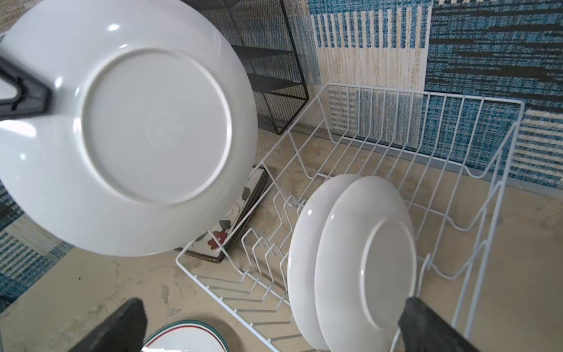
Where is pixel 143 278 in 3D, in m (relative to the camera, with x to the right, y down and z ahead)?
(-0.276, 0.190, 0.523)

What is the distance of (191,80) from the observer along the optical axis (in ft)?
0.681

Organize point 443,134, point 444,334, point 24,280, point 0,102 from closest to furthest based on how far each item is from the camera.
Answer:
1. point 444,334
2. point 0,102
3. point 443,134
4. point 24,280

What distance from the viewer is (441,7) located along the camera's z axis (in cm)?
38.0

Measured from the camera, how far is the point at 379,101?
54.0cm

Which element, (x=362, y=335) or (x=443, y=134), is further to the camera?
(x=443, y=134)

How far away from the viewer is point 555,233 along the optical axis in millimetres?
384

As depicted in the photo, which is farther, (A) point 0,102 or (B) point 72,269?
(B) point 72,269

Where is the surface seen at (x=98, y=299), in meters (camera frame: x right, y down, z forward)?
(-0.365, 0.229, 0.519)

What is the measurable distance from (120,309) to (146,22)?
18.5 cm

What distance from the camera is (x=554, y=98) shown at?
37.4cm

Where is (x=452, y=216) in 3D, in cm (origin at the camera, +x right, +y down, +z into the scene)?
(27.6, 6.0, 43.8)

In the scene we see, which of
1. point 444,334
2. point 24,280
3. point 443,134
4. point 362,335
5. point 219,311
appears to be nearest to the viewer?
point 444,334

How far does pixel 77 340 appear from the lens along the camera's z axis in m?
0.473

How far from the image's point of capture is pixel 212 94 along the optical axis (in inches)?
8.60

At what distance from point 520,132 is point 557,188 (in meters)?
0.103

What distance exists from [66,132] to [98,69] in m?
0.044

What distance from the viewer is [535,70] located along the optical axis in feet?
1.201

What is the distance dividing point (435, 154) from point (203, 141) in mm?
489

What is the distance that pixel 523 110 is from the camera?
40.5cm

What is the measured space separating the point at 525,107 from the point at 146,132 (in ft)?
1.689

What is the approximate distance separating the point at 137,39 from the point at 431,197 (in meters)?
0.474

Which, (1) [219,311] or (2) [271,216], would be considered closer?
(1) [219,311]
